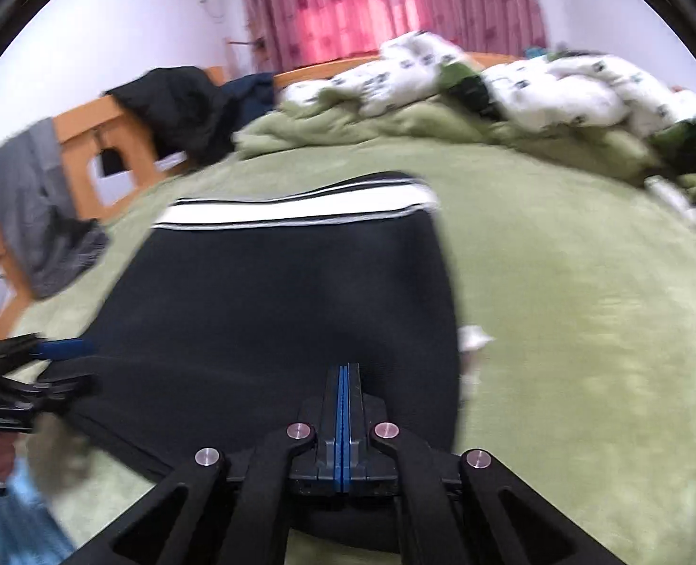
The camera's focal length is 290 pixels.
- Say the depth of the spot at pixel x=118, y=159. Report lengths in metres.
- It's roughly 0.624 m from the lens.
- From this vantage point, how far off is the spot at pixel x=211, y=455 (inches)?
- I'd estimate 2.4 in.
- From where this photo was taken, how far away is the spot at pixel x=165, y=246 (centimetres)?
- 25.0 cm from the camera.
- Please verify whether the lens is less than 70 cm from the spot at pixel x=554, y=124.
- yep
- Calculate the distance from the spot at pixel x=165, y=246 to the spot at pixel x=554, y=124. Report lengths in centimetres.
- Approximately 69.3 cm.
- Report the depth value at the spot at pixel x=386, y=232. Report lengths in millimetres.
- Around 190 mm.
